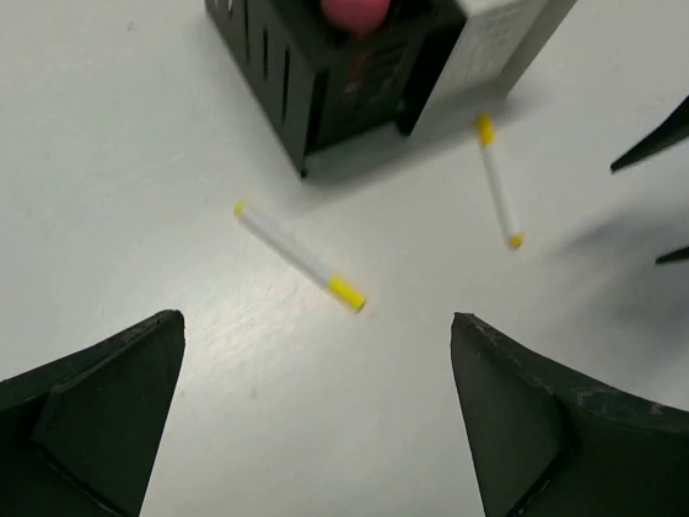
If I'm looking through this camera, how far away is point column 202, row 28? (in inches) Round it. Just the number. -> 17
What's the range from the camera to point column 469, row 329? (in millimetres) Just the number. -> 129
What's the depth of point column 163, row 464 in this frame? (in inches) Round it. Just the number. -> 12
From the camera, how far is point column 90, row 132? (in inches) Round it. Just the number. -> 15
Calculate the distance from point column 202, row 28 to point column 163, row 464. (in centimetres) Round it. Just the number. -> 36
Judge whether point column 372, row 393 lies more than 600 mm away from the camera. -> No
